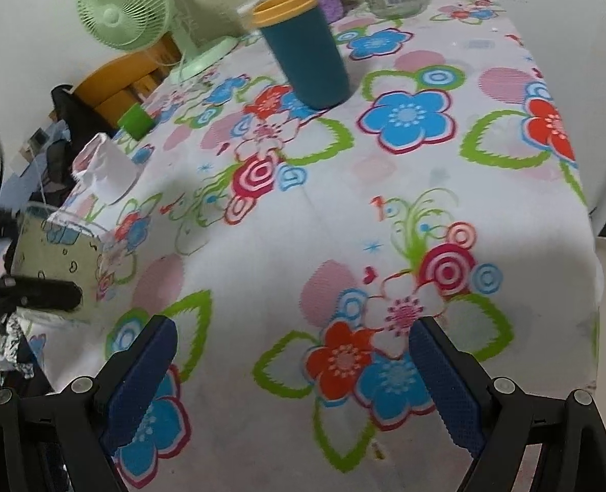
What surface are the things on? A table with a floral tablecloth.
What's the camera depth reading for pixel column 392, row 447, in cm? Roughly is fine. 11 centimeters
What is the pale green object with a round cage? It is an electric fan.
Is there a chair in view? Yes, part of a wooden chair is visible in the background.
